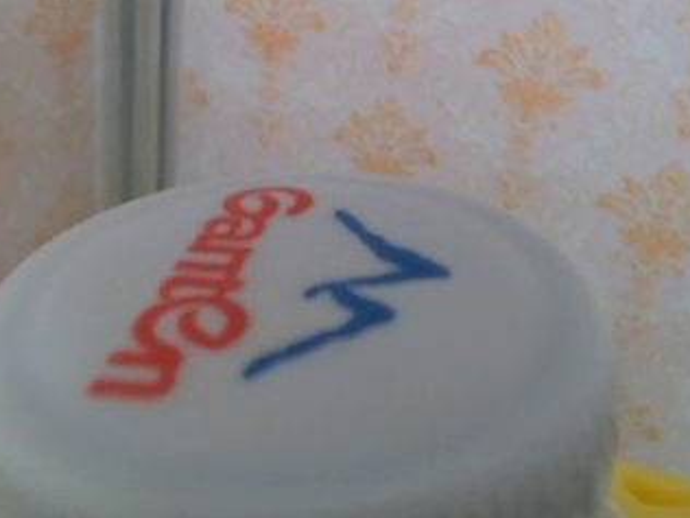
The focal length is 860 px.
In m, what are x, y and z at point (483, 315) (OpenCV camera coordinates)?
(0.011, 0.004, 0.068)

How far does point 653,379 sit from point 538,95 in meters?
0.16

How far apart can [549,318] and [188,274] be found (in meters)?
0.03

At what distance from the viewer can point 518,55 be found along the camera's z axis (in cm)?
41.4

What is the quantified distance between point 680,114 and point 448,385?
375 millimetres

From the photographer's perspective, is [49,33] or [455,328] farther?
[49,33]

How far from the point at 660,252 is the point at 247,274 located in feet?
1.29

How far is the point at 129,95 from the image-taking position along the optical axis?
0.47m

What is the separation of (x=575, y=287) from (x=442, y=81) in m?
0.38

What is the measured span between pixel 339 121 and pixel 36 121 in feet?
0.53

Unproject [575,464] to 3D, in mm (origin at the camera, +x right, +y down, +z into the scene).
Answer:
(16, 14, 60)

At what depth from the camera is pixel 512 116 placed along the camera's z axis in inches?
16.90

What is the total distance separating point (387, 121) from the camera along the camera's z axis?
0.46 m

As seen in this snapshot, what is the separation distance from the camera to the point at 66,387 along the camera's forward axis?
61 millimetres

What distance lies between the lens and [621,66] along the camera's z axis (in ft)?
1.31

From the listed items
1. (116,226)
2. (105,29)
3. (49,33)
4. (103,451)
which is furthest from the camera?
(105,29)

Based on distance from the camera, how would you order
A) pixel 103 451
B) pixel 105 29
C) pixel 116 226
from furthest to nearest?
pixel 105 29 > pixel 116 226 > pixel 103 451

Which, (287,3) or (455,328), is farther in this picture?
(287,3)

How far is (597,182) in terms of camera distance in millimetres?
428

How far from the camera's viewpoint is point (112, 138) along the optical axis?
487 millimetres

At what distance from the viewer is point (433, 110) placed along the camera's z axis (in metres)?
0.44

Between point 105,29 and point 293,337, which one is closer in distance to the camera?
point 293,337

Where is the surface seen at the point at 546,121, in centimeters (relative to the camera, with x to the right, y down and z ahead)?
(9.9, -6.8, 42.3)
